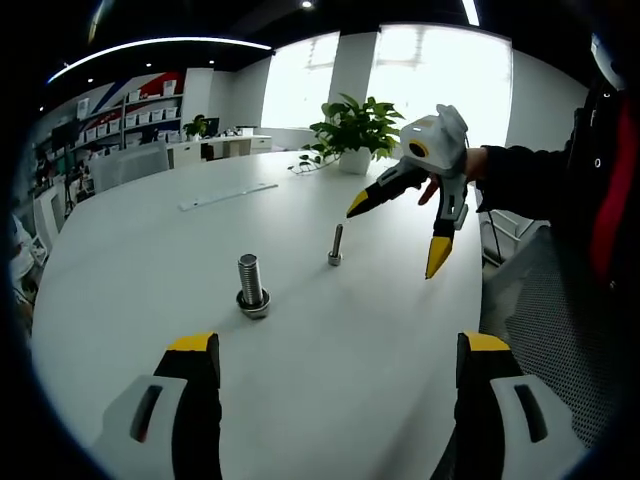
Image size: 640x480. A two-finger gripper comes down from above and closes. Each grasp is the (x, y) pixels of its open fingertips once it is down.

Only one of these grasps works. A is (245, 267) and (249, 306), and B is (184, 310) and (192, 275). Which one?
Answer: A

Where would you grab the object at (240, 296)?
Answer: [[235, 287], [267, 285]]

